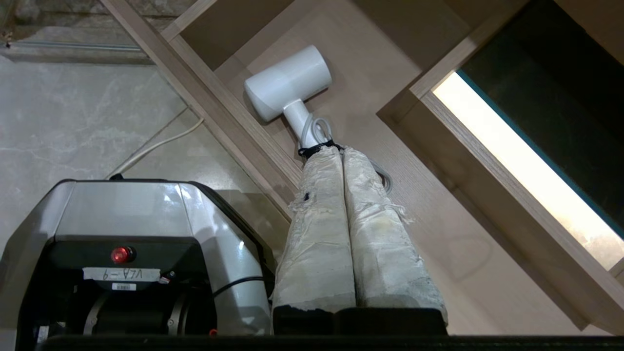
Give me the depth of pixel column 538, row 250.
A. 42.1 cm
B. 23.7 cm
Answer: A. 42.1 cm
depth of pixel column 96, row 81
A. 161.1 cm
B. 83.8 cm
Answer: B. 83.8 cm
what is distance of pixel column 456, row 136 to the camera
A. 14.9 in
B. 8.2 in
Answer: A. 14.9 in
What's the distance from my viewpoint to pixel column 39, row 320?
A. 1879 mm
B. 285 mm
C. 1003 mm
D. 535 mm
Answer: D. 535 mm
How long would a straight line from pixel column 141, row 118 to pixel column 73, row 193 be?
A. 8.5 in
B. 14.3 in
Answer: B. 14.3 in
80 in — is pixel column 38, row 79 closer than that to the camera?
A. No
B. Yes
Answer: B. Yes
